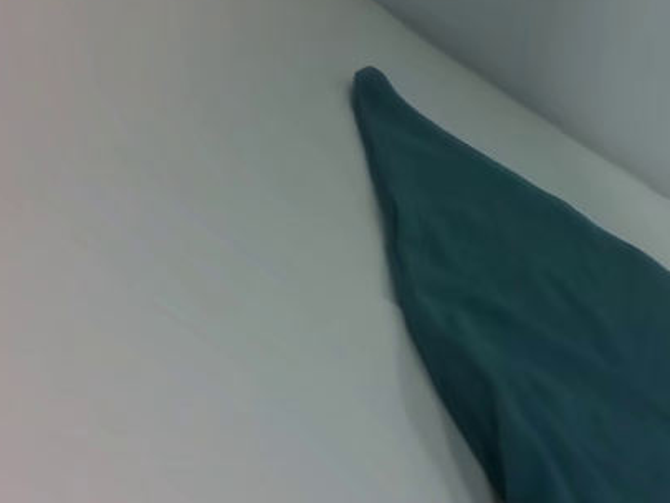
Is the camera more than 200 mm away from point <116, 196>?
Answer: Yep
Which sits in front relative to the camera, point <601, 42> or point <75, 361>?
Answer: Point <75, 361>
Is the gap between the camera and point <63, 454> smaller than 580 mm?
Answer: Yep
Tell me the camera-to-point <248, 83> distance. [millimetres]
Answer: 531 mm
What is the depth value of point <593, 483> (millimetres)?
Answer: 367 mm
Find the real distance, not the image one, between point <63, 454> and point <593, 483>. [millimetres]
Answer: 210 mm
